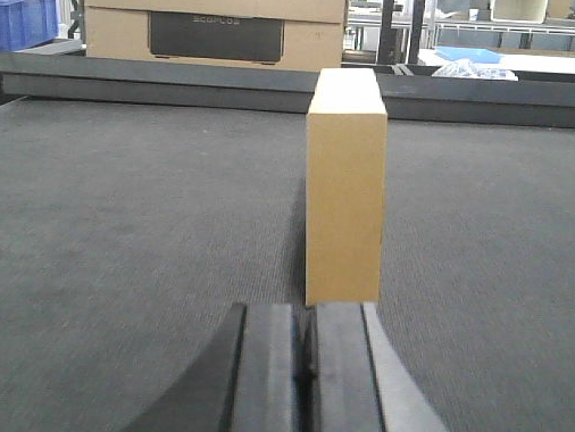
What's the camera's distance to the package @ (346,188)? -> 39.1 centimetres
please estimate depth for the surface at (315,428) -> 8.3 centimetres
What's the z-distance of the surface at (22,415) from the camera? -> 31.4 centimetres
